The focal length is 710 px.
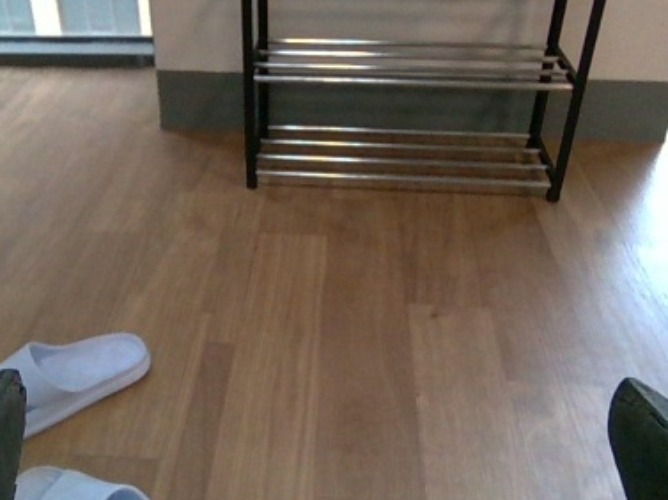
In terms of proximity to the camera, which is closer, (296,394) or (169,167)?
(296,394)

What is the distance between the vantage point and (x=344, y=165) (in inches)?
50.60

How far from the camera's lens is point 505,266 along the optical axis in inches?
40.87

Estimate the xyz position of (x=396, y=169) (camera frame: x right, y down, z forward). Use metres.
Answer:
(0.107, -0.144, 1.273)

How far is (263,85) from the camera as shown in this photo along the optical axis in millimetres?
1329

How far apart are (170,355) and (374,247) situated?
36.4 centimetres

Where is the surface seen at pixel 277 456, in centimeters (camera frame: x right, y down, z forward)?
(-6.0, 21.5, 73.6)

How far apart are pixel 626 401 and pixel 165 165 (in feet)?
4.011

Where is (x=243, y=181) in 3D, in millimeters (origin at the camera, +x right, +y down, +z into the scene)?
(-159, -119, 1223)

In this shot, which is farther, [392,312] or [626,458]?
[392,312]

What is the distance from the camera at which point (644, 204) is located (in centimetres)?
121.8

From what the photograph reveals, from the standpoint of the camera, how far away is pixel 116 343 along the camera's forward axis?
81.1cm

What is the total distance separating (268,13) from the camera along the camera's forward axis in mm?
1260

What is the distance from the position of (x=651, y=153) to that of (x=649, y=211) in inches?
9.69

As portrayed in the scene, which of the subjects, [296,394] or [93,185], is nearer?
[296,394]

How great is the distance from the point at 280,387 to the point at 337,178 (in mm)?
510

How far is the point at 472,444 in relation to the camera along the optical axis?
767 millimetres

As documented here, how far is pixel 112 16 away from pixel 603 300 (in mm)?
1419

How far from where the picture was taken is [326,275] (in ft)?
3.268

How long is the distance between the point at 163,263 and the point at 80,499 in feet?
1.467

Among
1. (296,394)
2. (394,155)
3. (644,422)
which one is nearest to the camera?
(644,422)

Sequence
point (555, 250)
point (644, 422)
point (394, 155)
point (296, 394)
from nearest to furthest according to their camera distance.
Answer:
point (644, 422)
point (296, 394)
point (555, 250)
point (394, 155)

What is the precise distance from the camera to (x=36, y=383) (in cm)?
74.6
